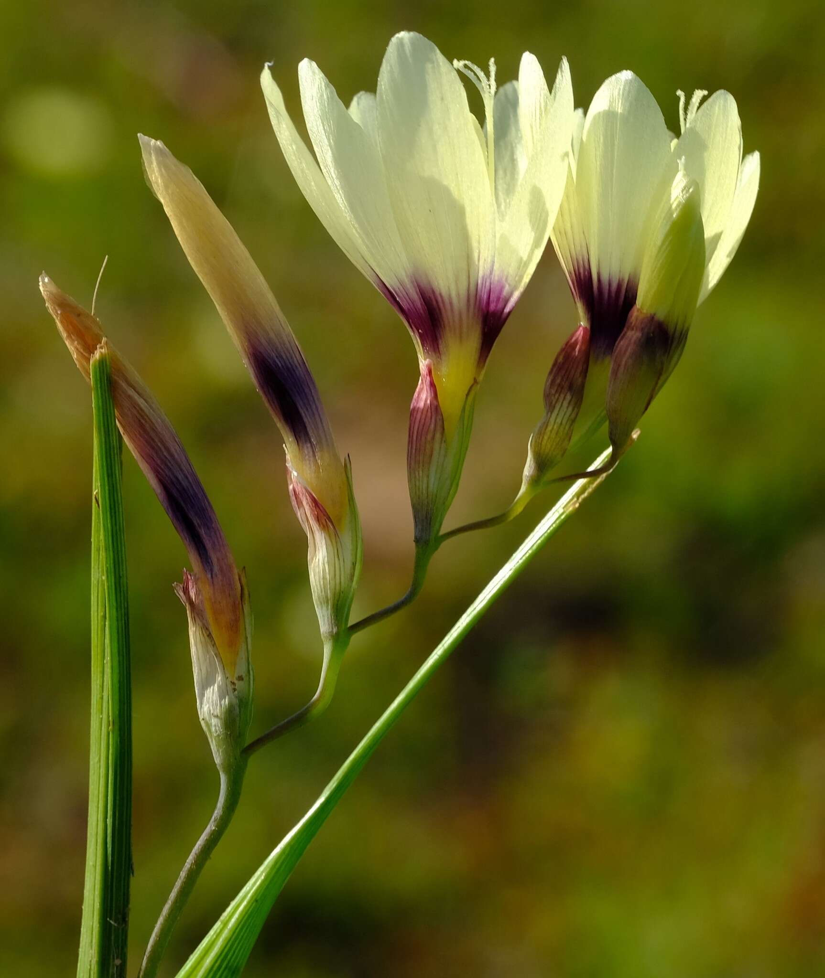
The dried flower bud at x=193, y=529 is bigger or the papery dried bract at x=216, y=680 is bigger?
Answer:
the dried flower bud
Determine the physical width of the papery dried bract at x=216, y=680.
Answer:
4 mm
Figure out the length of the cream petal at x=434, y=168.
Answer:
21 mm
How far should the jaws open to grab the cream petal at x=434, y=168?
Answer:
7 mm
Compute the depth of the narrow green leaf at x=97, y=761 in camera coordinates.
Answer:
116 mm
